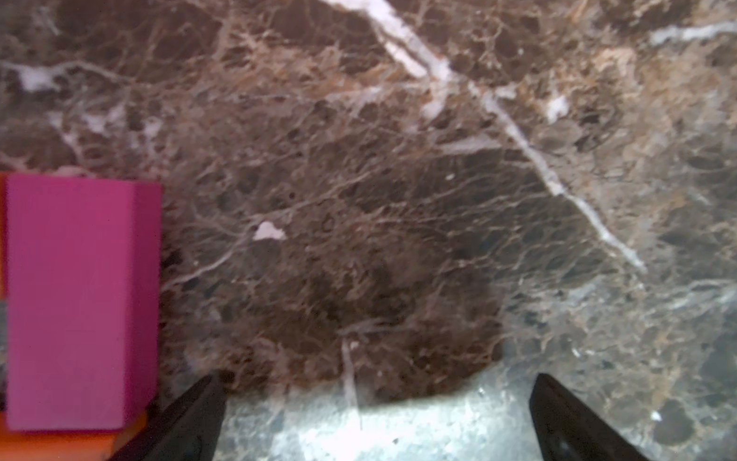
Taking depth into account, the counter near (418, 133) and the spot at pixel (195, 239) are 7.5 cm apart.
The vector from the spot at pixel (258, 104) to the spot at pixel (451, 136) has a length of 6.0 cm.
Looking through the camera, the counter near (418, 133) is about 9.9 cm away.
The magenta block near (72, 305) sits 8.1 cm from the camera.
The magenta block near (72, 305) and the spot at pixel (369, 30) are 10.6 cm apart.
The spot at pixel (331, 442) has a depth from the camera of 10.7 cm.
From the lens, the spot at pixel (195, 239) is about 9.6 cm away.
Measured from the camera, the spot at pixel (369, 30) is 9.5 cm away.
